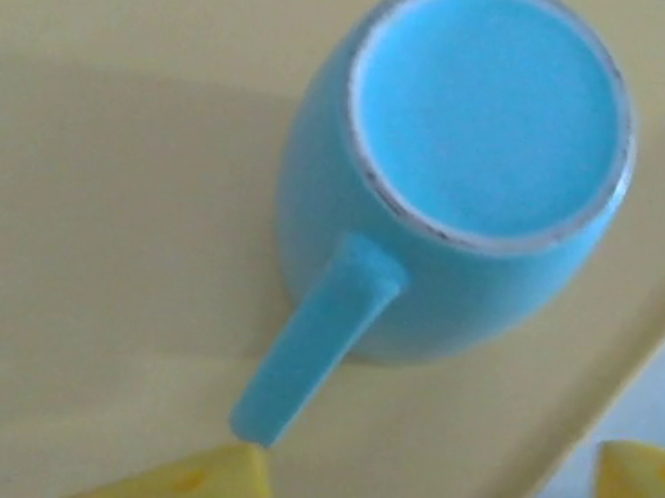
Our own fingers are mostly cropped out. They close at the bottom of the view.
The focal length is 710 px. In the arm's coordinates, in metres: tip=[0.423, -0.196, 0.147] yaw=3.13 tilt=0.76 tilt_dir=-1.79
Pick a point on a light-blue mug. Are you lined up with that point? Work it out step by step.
Light-blue mug: at (473, 172)
Going straight down, the gripper lands at: (352, 452)
Gap right in the image ≈ 0.012 m
Gap up in the image ≈ 0.051 m
Image right, in the arm's axes = (cos(yaw), sin(yaw)) = (cos(3.13), sin(3.13)) = (-1.000, 0.012)
Image up, in the arm's axes = (-sin(yaw), cos(yaw)) = (-0.012, -1.000)
Move = gap right × image right + gap up × image up = 0.012 × (-1.000, 0.012) + 0.051 × (-0.012, -1.000) = (-0.013, -0.051) m
Target = tip + move = (0.423, -0.196) + (-0.013, -0.051) = (0.410, -0.247) m
Distance to move = √((-0.013)² + (-0.051)²) = 0.053 m
Lined up (within 0.02 m)? 0.053 ≥ 0.02, so no
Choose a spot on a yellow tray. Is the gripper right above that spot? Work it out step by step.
Yellow tray: at (76, 55)
Going straight down, the gripper lands at: (352, 452)
Gap right in the image ≈ -0.090 m
Gap up in the image ≈ 0.120 m
Image right, in the arm's axes = (cos(yaw), sin(yaw)) = (cos(3.13), sin(3.13)) = (-1.000, 0.012)
Image up, in the arm's axes = (-sin(yaw), cos(yaw)) = (-0.012, -1.000)
Move = gap right × image right + gap up × image up = -0.090 × (-1.000, 0.012) + 0.120 × (-0.012, -1.000) = (0.089, -0.121) m
Target = tip + move = (0.423, -0.196) + (0.089, -0.121) = (0.512, -0.317) m
Distance to move = √(0.089² + (-0.121)²) = 0.150 m
Lined up (within 0.02 m)? 0.150 ≥ 0.02, so no
